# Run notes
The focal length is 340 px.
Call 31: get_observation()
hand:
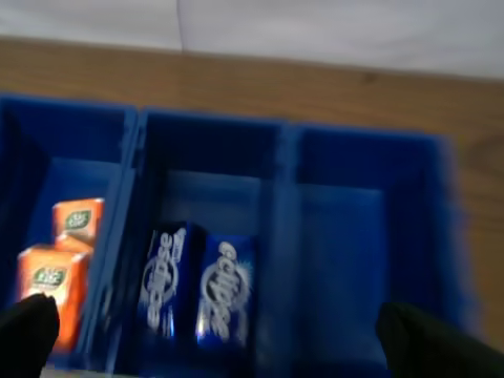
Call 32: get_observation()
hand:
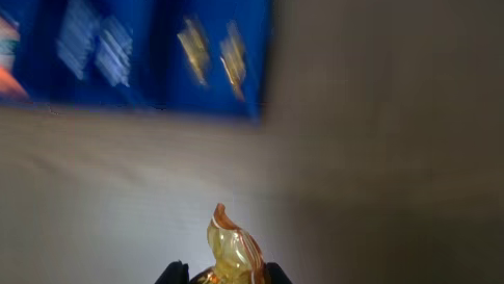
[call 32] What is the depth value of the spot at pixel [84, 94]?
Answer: 30.0 centimeters
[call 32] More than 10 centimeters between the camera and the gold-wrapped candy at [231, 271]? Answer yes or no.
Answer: No
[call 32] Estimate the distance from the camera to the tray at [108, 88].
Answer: 30.1 centimeters
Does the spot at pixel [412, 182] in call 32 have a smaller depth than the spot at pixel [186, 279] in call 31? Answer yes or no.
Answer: No
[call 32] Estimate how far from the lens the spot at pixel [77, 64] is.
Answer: 30.7 centimeters
